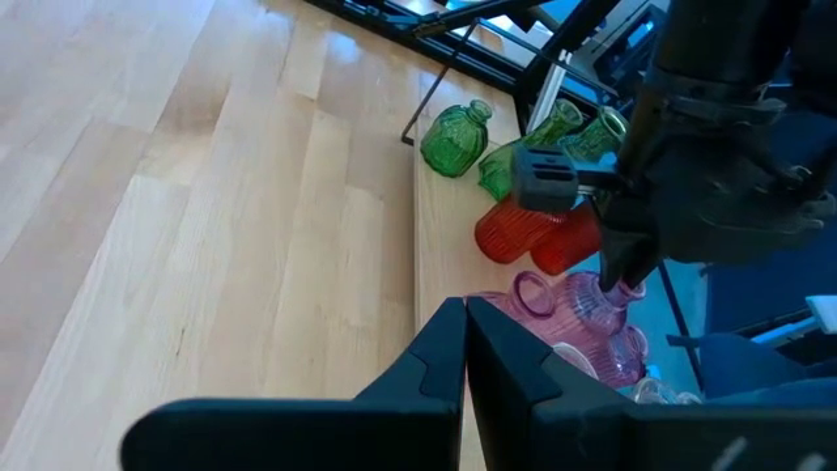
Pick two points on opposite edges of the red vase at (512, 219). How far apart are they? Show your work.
Physical size ≈ 5.8 cm
Edges: (499, 203), (534, 245)
Apparent size = sqrt((534 - 499)^2 + (245 - 203)^2) = 55 px
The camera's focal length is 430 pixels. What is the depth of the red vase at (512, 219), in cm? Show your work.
Distance = focal length * physical size / apparent size = 430 * 5.8 / 55 = 45.3 cm
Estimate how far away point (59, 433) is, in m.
0.266
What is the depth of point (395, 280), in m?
0.443
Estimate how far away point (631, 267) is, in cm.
30.1
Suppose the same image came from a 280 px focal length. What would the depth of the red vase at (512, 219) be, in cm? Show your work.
Distance = focal length * physical size / apparent size = 280 * 5.8 / 55 = 29.5 cm
